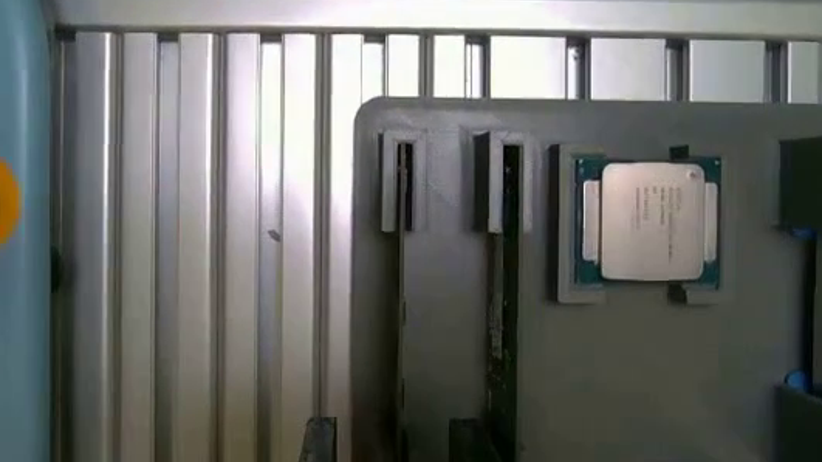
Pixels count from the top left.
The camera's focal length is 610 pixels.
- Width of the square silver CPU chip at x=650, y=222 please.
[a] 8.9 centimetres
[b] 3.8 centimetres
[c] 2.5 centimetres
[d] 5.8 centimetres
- b
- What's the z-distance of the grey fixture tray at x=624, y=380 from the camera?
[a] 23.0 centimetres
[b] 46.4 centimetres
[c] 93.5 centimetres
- a
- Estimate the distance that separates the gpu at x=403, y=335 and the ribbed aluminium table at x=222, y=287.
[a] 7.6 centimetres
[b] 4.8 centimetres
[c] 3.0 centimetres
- a
